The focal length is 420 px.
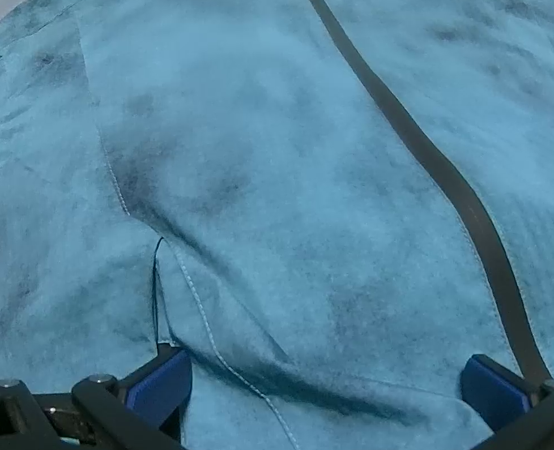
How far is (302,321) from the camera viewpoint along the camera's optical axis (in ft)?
0.508

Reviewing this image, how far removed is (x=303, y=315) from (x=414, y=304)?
0.142 feet

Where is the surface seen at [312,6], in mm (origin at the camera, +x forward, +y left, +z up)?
(274, -21, 157)

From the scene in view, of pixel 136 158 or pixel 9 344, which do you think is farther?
pixel 136 158

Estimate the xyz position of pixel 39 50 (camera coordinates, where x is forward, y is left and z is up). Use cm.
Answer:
(25.9, 17.9, 13.0)

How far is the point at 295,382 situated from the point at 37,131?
0.677 feet

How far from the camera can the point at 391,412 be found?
5.26 inches

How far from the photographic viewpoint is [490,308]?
15.3 cm

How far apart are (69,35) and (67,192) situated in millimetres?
152

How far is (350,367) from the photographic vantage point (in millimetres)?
145

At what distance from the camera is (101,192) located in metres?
0.193

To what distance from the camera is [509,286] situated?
0.156 metres

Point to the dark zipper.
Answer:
(405, 116)

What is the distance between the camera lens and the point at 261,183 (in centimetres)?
19.2

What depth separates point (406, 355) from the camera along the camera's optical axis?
5.76 inches

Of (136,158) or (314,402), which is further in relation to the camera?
(136,158)

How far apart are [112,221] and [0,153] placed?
0.354 ft

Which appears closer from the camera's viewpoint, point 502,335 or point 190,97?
point 502,335

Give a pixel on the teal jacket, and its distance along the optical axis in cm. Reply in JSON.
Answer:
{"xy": [258, 150], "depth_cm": 20.3}
